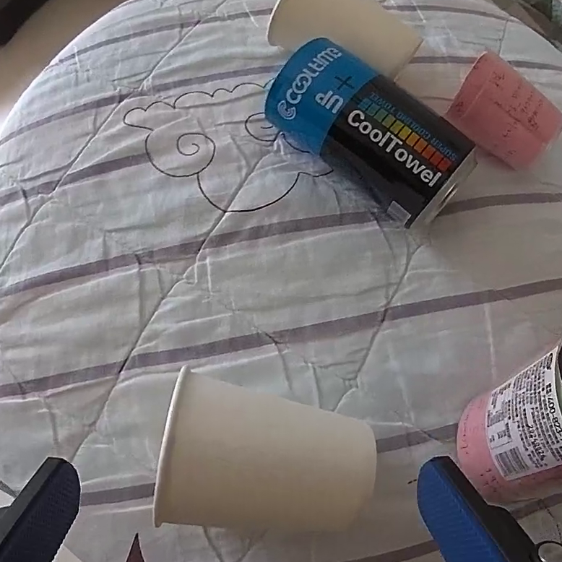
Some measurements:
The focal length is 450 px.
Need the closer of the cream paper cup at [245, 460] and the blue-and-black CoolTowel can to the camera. The cream paper cup.
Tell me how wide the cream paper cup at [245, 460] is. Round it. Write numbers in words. Six centimetres.
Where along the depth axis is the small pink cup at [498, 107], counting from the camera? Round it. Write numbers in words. Twenty-one centimetres.
